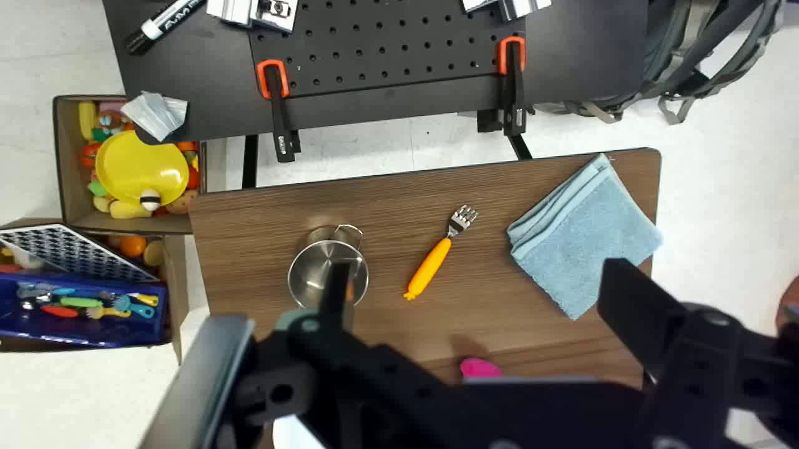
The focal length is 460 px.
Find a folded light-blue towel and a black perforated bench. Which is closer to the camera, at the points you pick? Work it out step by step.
Folded light-blue towel: pixel (577, 240), depth ≈ 61.6 cm
Black perforated bench: pixel (387, 50), depth ≈ 51.0 cm
Comparison: 51.0 < 61.6
Answer: black perforated bench
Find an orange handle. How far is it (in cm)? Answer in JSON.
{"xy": [430, 269], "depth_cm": 61.8}
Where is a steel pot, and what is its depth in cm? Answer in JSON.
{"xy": [309, 269], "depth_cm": 60.7}
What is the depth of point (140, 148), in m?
1.013
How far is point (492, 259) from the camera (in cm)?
64.1
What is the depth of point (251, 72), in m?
0.511
